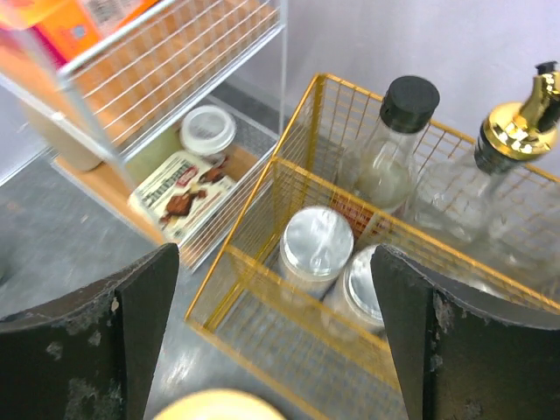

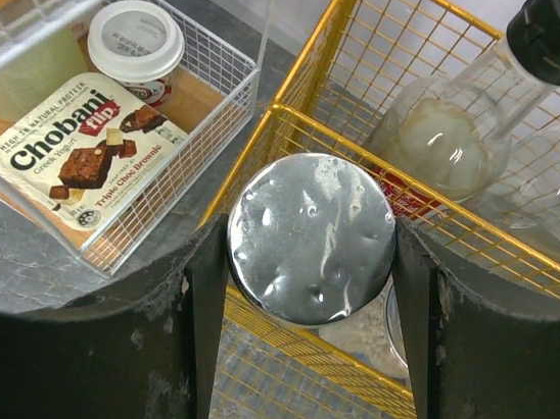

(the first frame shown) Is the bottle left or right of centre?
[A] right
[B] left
[A]
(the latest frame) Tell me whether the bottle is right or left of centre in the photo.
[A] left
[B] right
[B]
